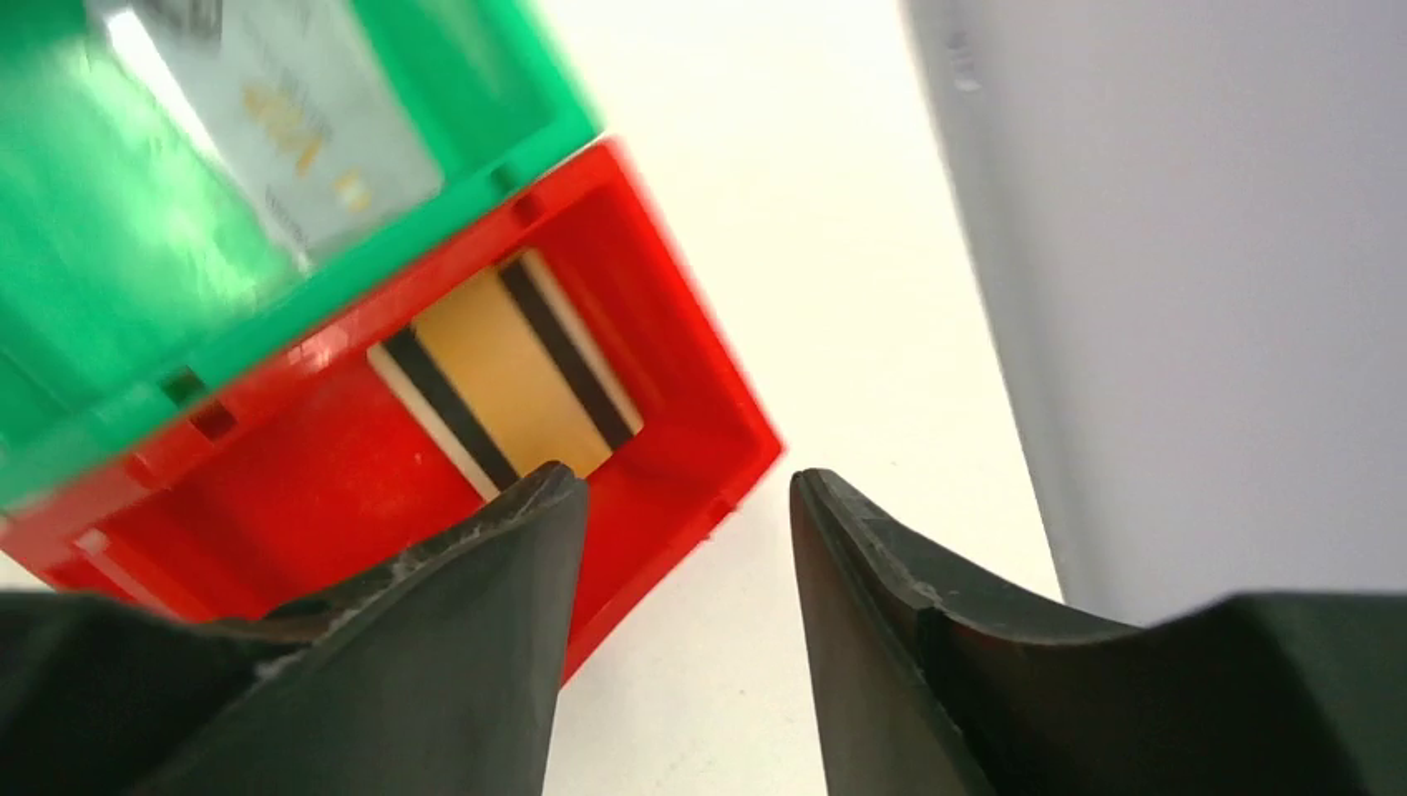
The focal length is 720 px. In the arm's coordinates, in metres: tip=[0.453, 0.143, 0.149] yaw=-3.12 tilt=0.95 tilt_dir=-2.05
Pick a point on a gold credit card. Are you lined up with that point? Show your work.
Gold credit card: at (495, 372)
Where the gripper would land, going straight down: (484, 420)
Offset right in the image ≈ 0.003 m
Offset up in the image ≈ 0.017 m
Image right, in the arm's axes = (cos(yaw), sin(yaw)) = (cos(-3.12), sin(-3.12)) = (-1.000, -0.022)
Image up, in the arm's axes = (-sin(yaw), cos(yaw)) = (0.022, -1.000)
Move = offset right · image right + offset up · image up = 0.003 · (-1.000, -0.022) + 0.017 · (0.022, -1.000) = (-0.003, -0.017) m
Goal = tip + move = (0.453, 0.143) + (-0.003, -0.017) = (0.450, 0.126) m
Length of the move = √((-0.003)² + (-0.017)²) = 0.017 m
Lined up (within 0.02 m)? 0.017 < 0.02, so yes
